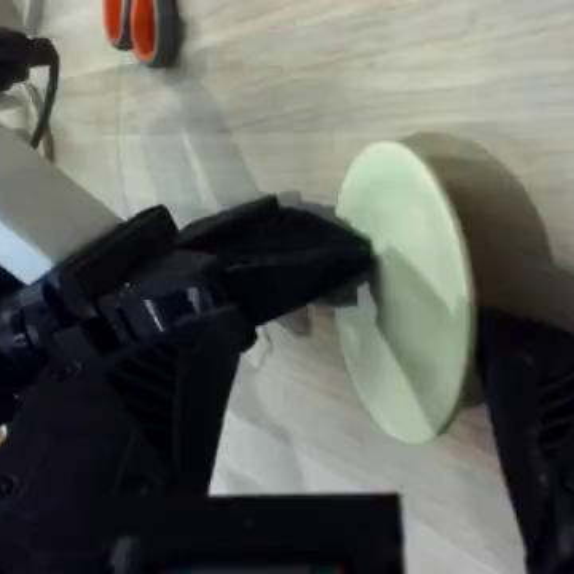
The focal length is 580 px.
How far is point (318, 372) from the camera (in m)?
0.314
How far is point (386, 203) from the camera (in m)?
0.226
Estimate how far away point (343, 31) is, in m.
0.248
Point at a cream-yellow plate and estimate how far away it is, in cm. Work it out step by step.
Location: (405, 327)
Opposite edges: (403, 440), (407, 147)
Apparent size = √((407 − 403)² + (440 − 147)²) = 293 px
True size ≈ 11.3 cm
Distance from the camera = focal length × true size ÷ apparent size = 580 × 11.3 ÷ 293 = 22.4 cm
